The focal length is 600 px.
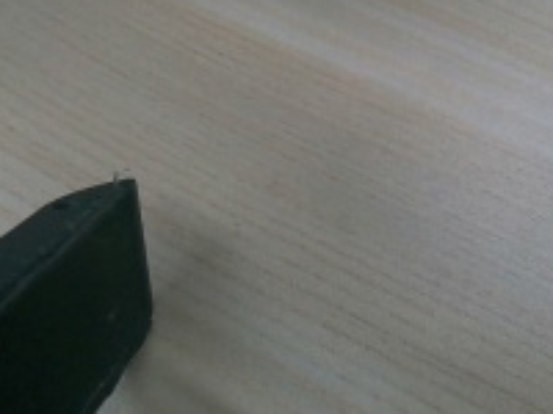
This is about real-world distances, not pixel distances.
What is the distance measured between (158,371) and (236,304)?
0.050 feet

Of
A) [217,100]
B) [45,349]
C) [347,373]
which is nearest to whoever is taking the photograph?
[45,349]

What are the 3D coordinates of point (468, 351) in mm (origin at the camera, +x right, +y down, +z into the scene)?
(30, 23, 93)

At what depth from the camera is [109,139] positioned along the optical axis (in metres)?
0.118

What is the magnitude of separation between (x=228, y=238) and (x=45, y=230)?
0.038 m

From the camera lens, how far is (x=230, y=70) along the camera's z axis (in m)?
0.120

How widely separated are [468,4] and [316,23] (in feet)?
0.105

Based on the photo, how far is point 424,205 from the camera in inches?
4.05

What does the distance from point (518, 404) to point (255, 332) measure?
42mm

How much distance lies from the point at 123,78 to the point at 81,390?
0.068 meters

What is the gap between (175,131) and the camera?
116 millimetres

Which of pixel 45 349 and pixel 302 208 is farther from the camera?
pixel 302 208

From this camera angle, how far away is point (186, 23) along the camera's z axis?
12.7 centimetres

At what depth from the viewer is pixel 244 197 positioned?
0.109 meters

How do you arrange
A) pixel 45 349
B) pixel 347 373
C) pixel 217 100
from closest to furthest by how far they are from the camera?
pixel 45 349, pixel 347 373, pixel 217 100

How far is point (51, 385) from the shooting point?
0.224 feet

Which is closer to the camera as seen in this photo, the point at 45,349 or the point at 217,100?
the point at 45,349

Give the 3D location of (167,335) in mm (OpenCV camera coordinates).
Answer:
(-17, 20, 102)

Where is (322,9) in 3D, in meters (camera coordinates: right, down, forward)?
(0.010, -0.041, 0.123)

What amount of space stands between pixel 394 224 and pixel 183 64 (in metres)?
0.053

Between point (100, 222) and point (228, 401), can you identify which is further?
point (228, 401)

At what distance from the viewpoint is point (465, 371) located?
0.300 feet

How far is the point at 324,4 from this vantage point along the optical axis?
0.124m
